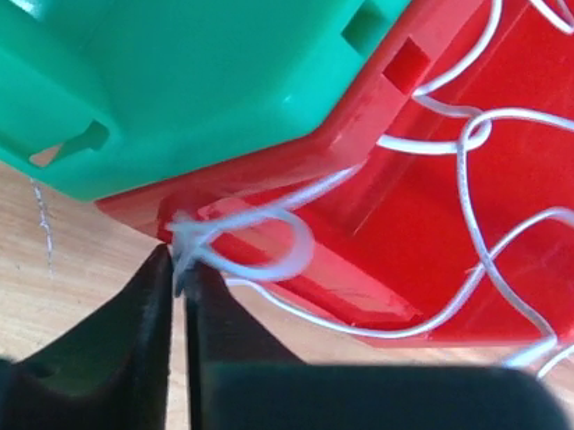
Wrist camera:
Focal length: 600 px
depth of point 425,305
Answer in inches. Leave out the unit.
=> 7.3
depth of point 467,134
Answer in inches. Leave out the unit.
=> 7.5
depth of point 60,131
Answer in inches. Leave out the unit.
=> 4.3
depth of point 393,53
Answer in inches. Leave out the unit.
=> 3.6
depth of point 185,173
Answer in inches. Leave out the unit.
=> 4.3
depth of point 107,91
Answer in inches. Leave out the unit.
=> 4.7
